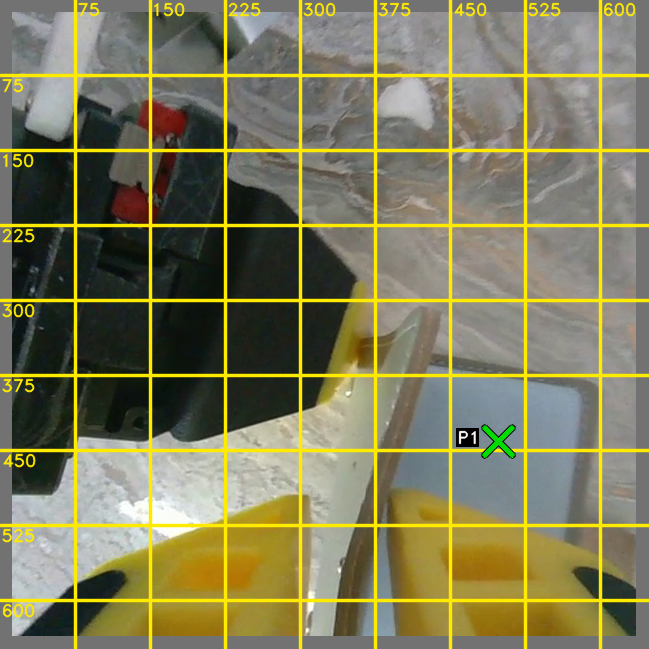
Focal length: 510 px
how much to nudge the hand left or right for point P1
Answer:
Right 4.8 cm
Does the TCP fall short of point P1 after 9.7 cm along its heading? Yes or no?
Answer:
No
